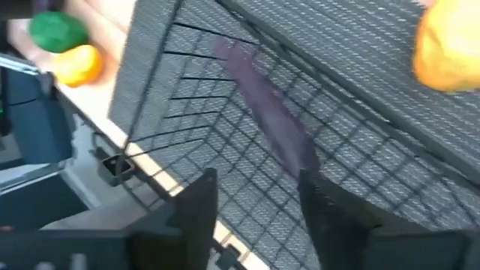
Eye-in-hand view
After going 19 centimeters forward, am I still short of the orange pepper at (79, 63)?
Yes.

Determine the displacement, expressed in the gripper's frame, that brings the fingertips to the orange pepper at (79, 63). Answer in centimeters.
Left: 26.7 centimeters, up: 3.0 centimeters, forward: 30.9 centimeters.

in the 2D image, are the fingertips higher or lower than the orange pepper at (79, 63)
Lower.

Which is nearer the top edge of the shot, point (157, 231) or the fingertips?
The fingertips.

